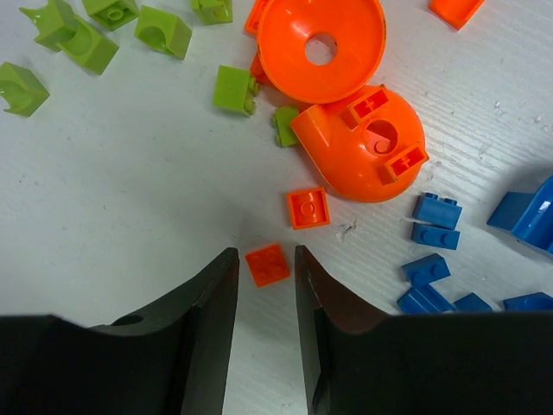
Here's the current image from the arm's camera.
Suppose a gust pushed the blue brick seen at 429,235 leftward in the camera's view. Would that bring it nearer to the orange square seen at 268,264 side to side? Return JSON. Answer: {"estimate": "yes"}
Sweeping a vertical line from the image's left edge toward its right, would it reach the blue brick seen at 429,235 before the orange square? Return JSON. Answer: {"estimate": "no"}
